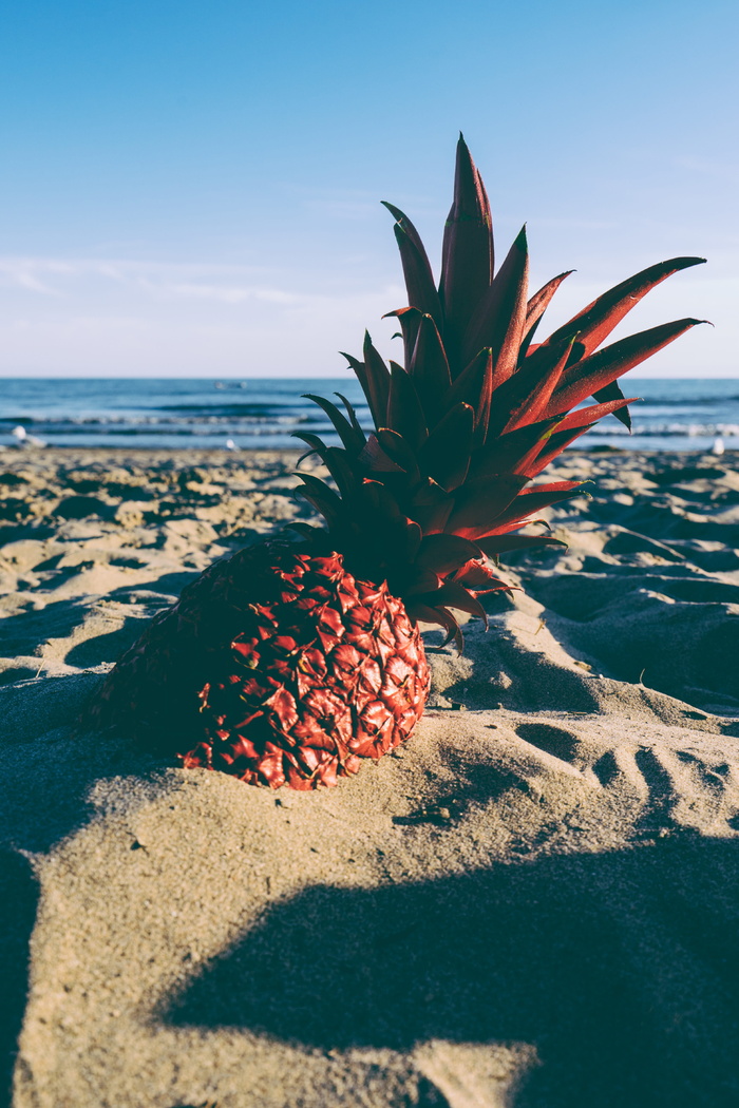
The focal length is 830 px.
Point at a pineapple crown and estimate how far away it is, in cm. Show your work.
Pixel: (468, 415)
Opposite edges: (387, 583), (525, 237)
Span in the image = √((525 − 387)² + (583 − 237)²) = 373 px
True span ≈ 14.8 cm
Depth = focal length × true span ÷ span in the image = 830 × 14.8 ÷ 373 = 32.9 cm
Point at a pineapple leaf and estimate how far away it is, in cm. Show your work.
Pixel: (466, 252)
Opposite edges: (454, 375), (463, 137)
Span in the image = √((463 − 454)² + (375 − 137)²) = 238 px
True span ≈ 9.4 cm
Depth = focal length × true span ÷ span in the image = 830 × 9.4 ÷ 238 = 32.8 cm
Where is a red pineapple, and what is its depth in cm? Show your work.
Pixel: (386, 523)
Opposite edges: (205, 762), (684, 258)
Span in the image = √((684 − 205)² + (762 − 258)²) = 695 px
True span ≈ 27.4 cm
Depth = focal length × true span ÷ span in the image = 830 × 27.4 ÷ 695 = 32.7 cm
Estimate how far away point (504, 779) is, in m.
0.35
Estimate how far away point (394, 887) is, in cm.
28.8
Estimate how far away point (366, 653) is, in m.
0.33
